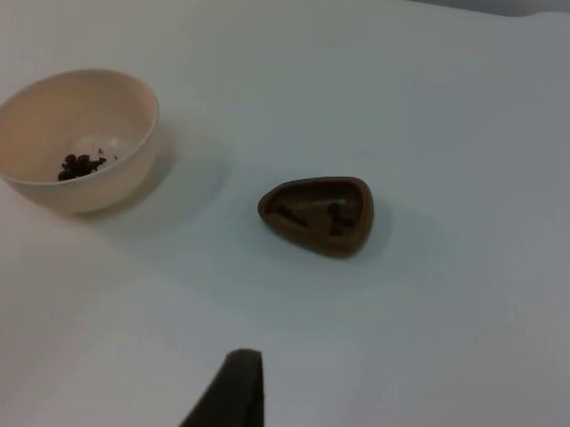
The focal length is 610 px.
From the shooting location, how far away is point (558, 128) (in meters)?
0.57

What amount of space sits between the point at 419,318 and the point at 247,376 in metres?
0.36

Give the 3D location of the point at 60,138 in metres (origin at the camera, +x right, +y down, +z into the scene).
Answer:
(-0.208, -0.070, 0.570)

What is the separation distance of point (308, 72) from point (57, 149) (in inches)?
10.49

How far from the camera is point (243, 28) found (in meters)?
0.72

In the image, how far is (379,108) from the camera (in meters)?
0.61

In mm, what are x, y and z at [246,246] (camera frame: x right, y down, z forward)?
(-32, 28, 499)

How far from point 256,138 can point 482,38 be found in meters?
0.28

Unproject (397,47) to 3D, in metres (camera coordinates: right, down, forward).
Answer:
(0.124, -0.182, 0.673)

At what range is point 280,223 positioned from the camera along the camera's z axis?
1.610 ft

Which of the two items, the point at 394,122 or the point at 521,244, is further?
the point at 394,122

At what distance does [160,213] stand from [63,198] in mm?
83

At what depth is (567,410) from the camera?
1.284 ft

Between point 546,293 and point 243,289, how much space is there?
227mm

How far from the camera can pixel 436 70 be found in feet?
2.10

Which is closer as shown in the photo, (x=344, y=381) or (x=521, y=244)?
(x=344, y=381)

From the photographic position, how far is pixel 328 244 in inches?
18.69

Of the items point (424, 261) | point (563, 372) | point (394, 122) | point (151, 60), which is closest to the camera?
point (563, 372)

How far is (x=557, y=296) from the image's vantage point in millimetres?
448

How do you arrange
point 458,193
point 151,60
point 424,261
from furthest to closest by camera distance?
point 151,60, point 458,193, point 424,261

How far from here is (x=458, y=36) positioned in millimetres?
679

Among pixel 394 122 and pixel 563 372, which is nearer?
pixel 563 372

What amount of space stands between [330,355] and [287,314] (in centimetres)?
4.6
